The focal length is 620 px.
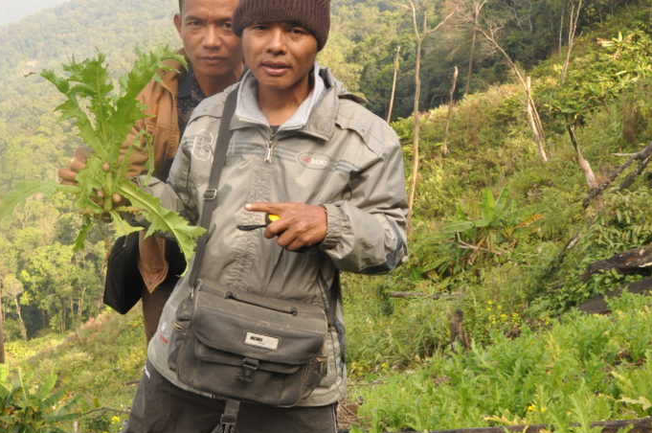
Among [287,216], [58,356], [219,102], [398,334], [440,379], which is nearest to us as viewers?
[287,216]

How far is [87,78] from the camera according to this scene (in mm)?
1649

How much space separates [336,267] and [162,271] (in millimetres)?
713

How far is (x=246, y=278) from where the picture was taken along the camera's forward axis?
5.66ft

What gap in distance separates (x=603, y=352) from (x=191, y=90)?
2847mm

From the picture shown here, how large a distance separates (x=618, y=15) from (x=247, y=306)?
76.2 ft

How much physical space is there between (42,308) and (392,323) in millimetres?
52150

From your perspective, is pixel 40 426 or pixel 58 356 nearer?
pixel 40 426

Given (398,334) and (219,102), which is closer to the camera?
(219,102)

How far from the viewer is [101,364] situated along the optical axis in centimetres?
1895

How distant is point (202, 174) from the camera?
1795 mm

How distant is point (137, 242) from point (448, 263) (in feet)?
26.3

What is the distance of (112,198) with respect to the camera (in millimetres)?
1651

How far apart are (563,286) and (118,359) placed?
14.9 m

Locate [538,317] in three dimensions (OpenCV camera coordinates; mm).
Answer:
(2190, 1046, 6511)

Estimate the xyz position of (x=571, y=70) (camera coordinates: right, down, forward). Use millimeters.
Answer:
(6821, -4064, 17823)

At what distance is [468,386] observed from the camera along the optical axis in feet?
11.4

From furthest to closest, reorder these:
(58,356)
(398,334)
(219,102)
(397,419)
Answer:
(58,356), (398,334), (397,419), (219,102)

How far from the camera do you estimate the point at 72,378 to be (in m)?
17.8

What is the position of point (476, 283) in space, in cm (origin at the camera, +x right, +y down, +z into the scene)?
(218, 97, 914)

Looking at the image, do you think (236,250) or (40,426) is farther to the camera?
(40,426)

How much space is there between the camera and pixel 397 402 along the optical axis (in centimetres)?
347

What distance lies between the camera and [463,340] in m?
5.67
